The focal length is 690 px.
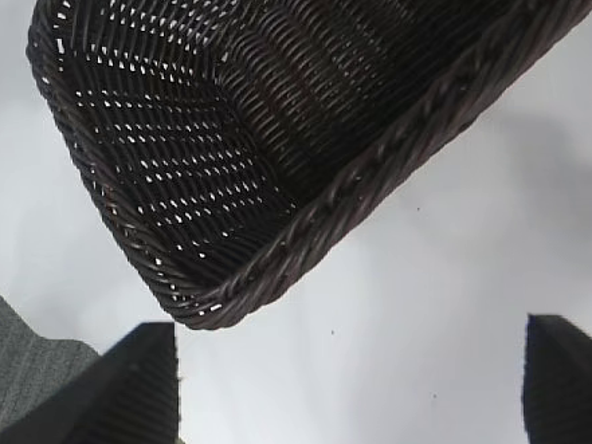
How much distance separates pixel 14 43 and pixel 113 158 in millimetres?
246

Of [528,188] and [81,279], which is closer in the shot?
[528,188]

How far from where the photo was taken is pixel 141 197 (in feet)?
1.015

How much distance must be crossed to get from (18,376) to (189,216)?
134.3 cm

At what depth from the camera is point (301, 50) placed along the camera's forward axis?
0.364 metres

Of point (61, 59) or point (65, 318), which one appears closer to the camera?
point (61, 59)

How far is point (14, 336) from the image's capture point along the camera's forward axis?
153.4 cm

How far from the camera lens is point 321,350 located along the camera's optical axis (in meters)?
0.346

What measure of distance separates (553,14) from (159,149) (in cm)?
19.7

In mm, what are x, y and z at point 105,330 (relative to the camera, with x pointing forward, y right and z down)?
(428, -115, 65)

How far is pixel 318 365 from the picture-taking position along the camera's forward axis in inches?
13.61

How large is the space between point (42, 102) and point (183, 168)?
195mm

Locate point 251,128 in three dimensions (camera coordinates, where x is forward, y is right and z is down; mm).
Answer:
(375, -24, -51)

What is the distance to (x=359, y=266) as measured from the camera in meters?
0.339

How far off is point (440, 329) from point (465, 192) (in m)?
0.064

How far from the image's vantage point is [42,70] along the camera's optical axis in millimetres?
341

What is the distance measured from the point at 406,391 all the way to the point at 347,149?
119 mm

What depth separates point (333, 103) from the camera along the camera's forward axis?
0.348 meters

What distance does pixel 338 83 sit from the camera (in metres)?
0.348

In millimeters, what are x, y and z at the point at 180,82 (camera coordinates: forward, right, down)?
(382, -63, -77)
